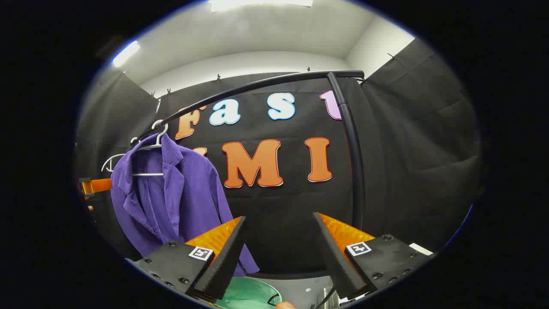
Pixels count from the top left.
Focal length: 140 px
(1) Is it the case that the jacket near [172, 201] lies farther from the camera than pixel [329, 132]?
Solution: nope
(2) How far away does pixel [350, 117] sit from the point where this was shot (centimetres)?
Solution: approximately 17.3 cm
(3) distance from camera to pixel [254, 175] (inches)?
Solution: approximately 33.8 in
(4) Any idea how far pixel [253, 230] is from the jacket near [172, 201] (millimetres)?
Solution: approximately 693 mm
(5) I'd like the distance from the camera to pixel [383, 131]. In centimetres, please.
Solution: approximately 85.6 cm
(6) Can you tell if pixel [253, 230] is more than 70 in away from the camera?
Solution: nope
